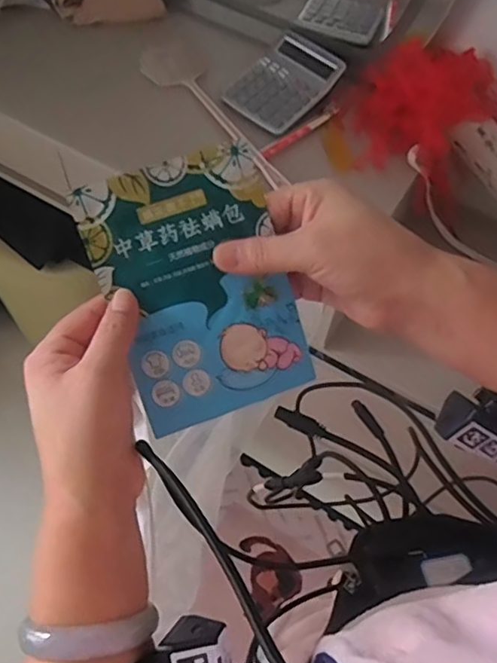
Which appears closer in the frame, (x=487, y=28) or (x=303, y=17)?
(x=487, y=28)

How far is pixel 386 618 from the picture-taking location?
313mm

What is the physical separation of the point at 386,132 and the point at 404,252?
67.4 cm

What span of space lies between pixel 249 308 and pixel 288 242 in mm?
48

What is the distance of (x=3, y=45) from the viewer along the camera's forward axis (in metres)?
1.045

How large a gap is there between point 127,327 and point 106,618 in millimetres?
151

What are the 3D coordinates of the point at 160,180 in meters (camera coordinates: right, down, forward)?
(-0.051, -0.087, 0.340)

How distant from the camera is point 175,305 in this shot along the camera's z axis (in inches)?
13.68

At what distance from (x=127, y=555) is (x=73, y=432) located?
72 millimetres

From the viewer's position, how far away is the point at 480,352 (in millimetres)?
340

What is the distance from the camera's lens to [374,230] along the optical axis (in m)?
0.328

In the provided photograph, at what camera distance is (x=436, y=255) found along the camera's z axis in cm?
32.8

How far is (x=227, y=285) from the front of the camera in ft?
1.151

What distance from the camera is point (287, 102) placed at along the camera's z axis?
0.967 meters

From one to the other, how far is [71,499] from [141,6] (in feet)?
3.440

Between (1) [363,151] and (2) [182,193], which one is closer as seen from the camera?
(2) [182,193]

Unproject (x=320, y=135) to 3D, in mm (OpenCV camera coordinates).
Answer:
(117, -318, 963)

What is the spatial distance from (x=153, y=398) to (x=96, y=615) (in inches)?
4.89

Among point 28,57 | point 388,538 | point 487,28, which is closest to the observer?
point 388,538

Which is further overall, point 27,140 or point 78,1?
point 78,1

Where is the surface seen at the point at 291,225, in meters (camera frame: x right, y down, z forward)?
(0.026, -0.064, 0.357)

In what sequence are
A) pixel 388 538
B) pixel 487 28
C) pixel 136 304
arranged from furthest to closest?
pixel 487 28
pixel 388 538
pixel 136 304

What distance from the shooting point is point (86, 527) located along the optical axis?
285 mm
